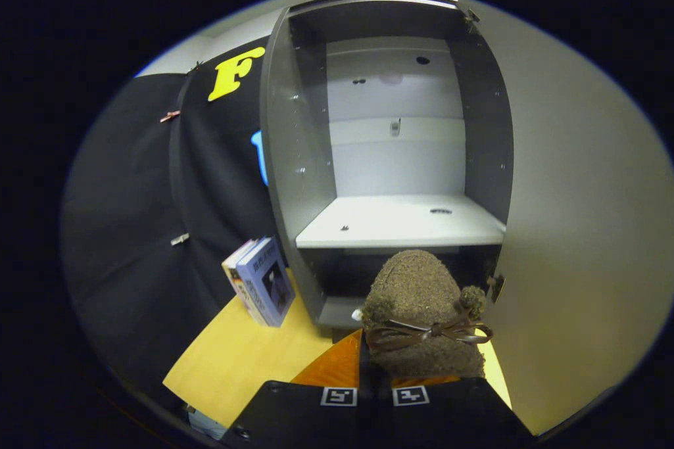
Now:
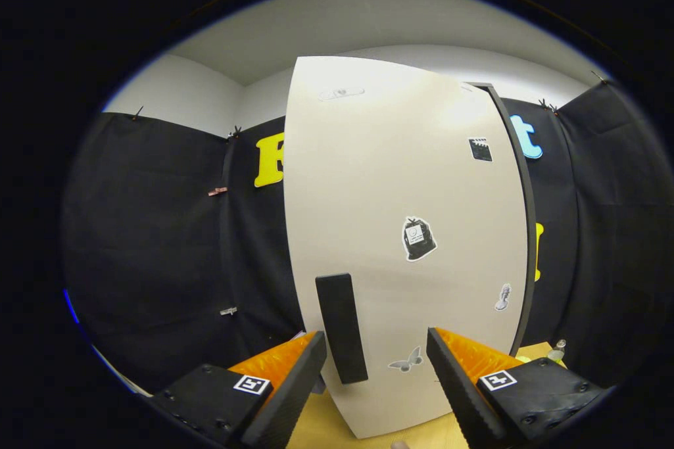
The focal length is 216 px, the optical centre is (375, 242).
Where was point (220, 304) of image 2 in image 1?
[171, 233]
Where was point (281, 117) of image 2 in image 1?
[248, 42]
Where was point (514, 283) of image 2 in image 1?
moved
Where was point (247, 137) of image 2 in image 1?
[208, 65]
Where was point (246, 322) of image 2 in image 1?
[200, 248]
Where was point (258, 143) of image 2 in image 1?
[218, 66]
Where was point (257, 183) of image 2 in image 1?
[211, 97]
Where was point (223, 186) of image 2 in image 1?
[176, 110]
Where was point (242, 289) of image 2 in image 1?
[194, 212]
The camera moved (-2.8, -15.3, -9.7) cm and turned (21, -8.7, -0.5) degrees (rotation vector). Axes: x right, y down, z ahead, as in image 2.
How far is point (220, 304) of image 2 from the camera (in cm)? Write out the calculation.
Same point in image 1: (171, 233)
Lens distortion: too large to triangulate
Depth ≈ 82.9 cm
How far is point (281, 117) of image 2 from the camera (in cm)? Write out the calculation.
Same point in image 1: (248, 42)
Lens distortion: too large to triangulate
Depth ≈ 91.3 cm
